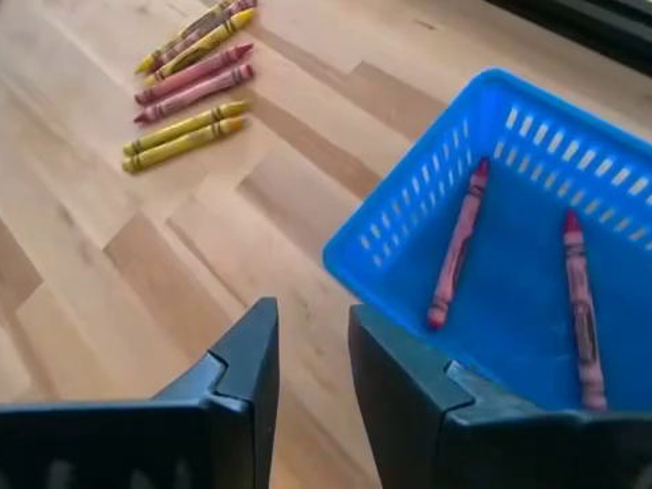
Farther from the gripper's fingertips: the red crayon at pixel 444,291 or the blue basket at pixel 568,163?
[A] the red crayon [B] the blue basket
B
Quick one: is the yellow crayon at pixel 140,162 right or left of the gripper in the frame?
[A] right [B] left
B
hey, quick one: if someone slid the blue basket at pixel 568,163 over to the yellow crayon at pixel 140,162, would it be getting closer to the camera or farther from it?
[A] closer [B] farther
B
